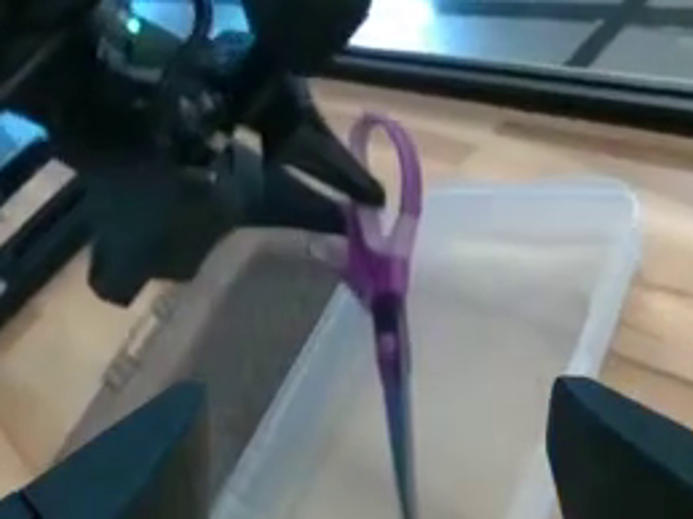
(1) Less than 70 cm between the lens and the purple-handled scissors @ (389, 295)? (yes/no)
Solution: yes
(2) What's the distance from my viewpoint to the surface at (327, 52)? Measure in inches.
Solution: 12.6 in
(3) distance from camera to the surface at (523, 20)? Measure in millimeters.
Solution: 2214 mm
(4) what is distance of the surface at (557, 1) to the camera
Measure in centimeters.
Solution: 218.9 cm
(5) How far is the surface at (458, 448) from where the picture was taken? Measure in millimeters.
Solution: 382 mm
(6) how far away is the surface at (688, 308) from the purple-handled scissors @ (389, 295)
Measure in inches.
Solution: 5.1 in
